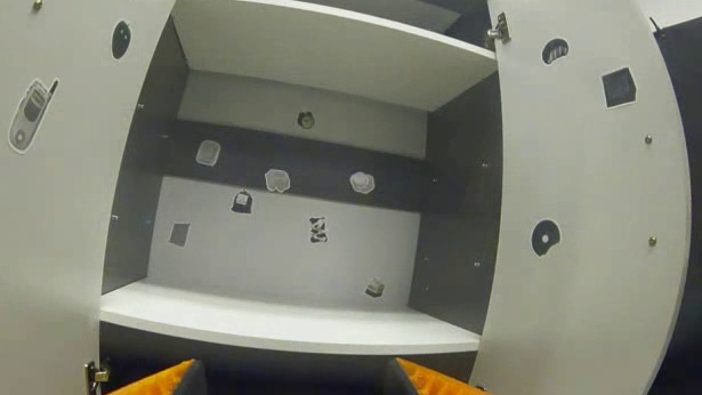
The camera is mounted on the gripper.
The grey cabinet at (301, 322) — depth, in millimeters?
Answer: 461 mm.
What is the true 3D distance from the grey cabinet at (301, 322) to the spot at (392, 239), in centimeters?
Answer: 30.4 cm.
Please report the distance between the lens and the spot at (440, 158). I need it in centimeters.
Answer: 68.0 cm.
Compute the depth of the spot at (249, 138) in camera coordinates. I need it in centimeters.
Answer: 64.7 cm.
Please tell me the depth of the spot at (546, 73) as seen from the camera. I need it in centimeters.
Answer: 39.1 cm.
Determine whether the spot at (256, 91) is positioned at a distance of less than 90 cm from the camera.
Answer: Yep.
